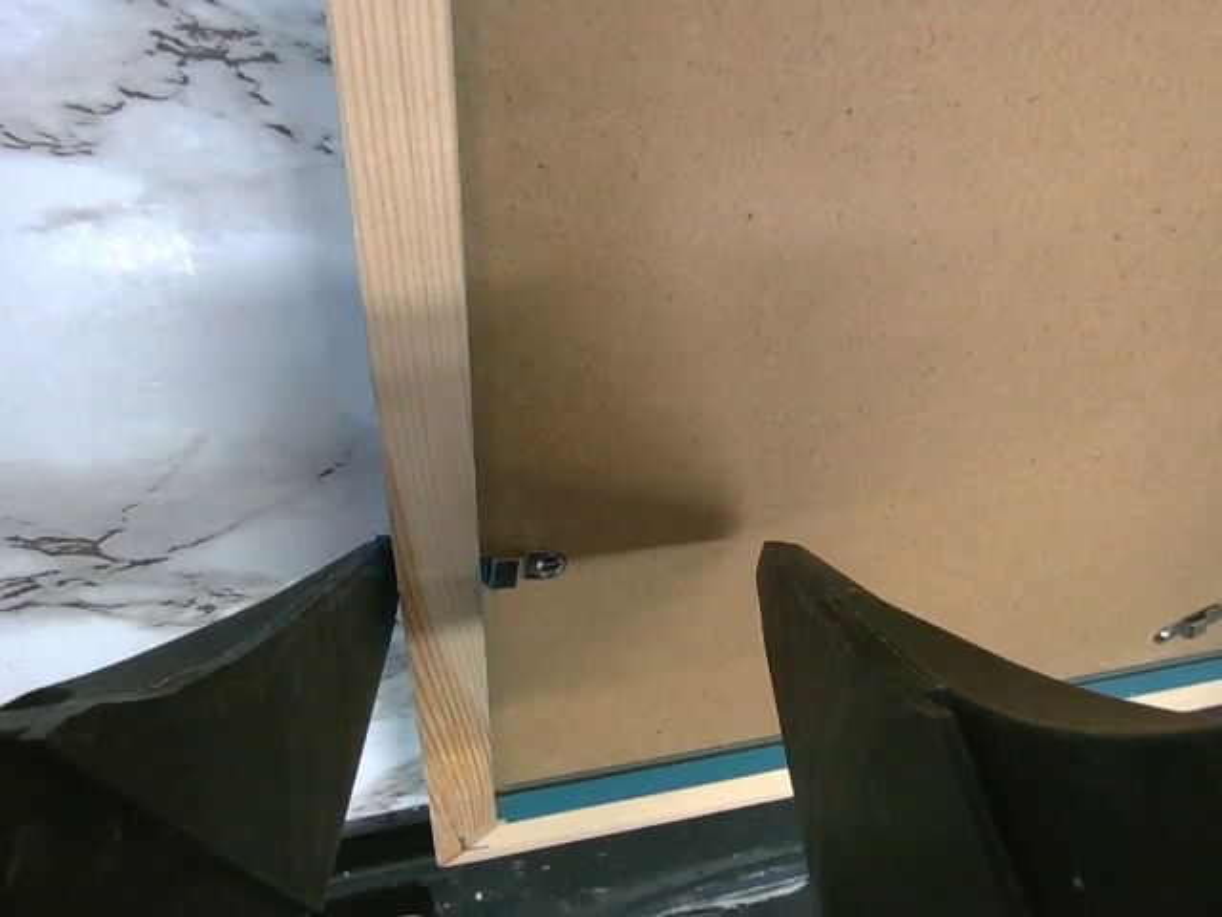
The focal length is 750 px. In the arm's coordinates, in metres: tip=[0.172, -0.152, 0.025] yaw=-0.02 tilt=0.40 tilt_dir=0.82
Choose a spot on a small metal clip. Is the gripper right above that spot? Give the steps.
Small metal clip: at (520, 566)
Going straight down, the gripper lands at: (574, 536)
Offset right in the image ≈ -0.012 m
Offset up in the image ≈ -0.005 m
Image right, in the arm's axes = (cos(yaw), sin(yaw)) = (cos(-0.02), sin(-0.02)) = (1.000, -0.020)
Image up, in the arm's axes = (-sin(yaw), cos(yaw)) = (0.020, 1.000)
Move = offset right × image right + offset up × image up = -0.012 × (1.000, -0.020) + (-0.005) × (0.020, 1.000) = (-0.012, -0.005) m
Target = tip + move = (0.172, -0.152) + (-0.012, -0.005) = (0.160, -0.157) m
Distance to move = √((-0.012)² + (-0.005)²) = 0.013 m
Lined up (within 0.02 m)? 0.013 < 0.02, so yes
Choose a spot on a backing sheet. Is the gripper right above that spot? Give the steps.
Backing sheet: at (821, 287)
Going straight down, the gripper lands at: (574, 536)
Offset right in the image ≈ 0.049 m
Offset up in the image ≈ 0.049 m
Image right, in the arm's axes = (cos(yaw), sin(yaw)) = (cos(-0.02), sin(-0.02)) = (1.000, -0.020)
Image up, in the arm's axes = (-sin(yaw), cos(yaw)) = (0.020, 1.000)
Move = offset right × image right + offset up × image up = 0.049 × (1.000, -0.020) + 0.049 × (0.020, 1.000) = (0.050, 0.048) m
Target = tip + move = (0.172, -0.152) + (0.050, 0.048) = (0.222, -0.104) m
Distance to move = √(0.050² + 0.048²) = 0.069 m
Lined up (within 0.02 m)? 0.069 ≥ 0.02, so no
